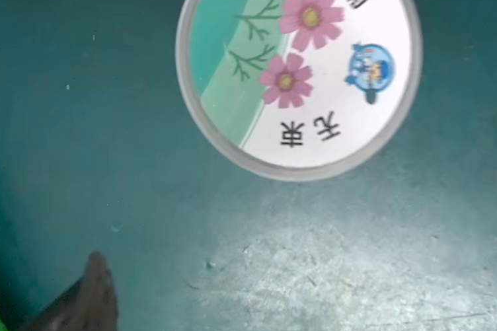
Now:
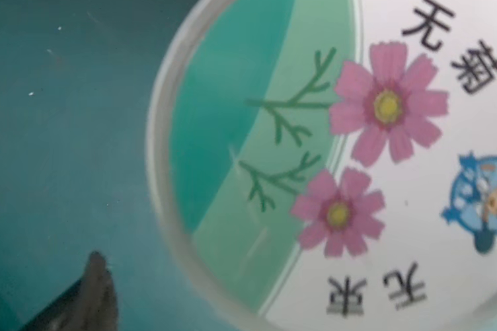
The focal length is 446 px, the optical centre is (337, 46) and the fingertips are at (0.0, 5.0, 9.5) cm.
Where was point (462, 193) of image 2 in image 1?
[356, 67]
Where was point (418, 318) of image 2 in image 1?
[336, 146]
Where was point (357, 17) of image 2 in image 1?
out of view
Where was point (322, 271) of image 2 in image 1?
[277, 118]
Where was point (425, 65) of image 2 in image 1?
out of view
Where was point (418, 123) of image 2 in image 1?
[328, 26]
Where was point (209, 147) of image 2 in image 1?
[212, 43]
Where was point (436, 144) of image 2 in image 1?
[339, 38]
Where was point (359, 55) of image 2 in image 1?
out of view
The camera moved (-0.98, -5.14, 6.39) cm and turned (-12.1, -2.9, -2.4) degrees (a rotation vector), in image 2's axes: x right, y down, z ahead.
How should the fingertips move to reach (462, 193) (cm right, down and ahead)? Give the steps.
In image 1: (356, 67)
Lens distortion: small
With the camera's turn undone = (356, 67) rotated by (12.1, 2.9, 2.4) degrees = (380, -27)
Disparity in y = -27 − 193 = -220 px
Pixels from centre = -27 − 46 = -73 px
Depth = (focal length × move down − pixels from centre × move ahead) / disparity = (446 × (-5.14) − (-73) × 6.39) / (-220) = (-2292.44 − (-466.47)) / (-220) = -1825.97 / (-220) = 8.3 cm
Right of the camera = (x − centre x) × depth / focal length = (462 − 337) × 8.3 / 446 = 2.3 cm
Down from the camera = (y − centre y) × depth / focal length = (193 − 46) × 8.3 / 446 = 2.7 cm
From the fingertips = (right, down, depth) − fingertips = (2.3, 2.7, 8.3) − (0.0, 5.0, 9.5) = (2.3, -2.3, -1.2) cm
Between the fingers? no
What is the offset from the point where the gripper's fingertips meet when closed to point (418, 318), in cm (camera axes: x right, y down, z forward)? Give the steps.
In image 1: (336, 146)
Lens distortion: small
With the camera's turn undone = (336, 146) rotated by (12.1, 2.9, 2.4) degrees = (356, 51)
Disparity in y = 51 − 318 = -267 px
Pixels from centre = 51 − 46 = 5 px
Depth = (focal length × move down − pixels from centre × move ahead) / disparity = (446 × (-5.14) − 5 × 6.39) / (-267) = (-2292.44 − 31.95) / (-267) = -2324.39 / (-267) = 8.7 cm
Right of the camera ≈ 1.6 cm
Down from the camera ≈ 5.0 cm
From the fingertips = (right, down, depth) − fingertips = (1.6, 5.0, 8.7) − (0.0, 5.0, 9.5) = (1.6, 0.0, -0.8) cm
Between the fingers? yes
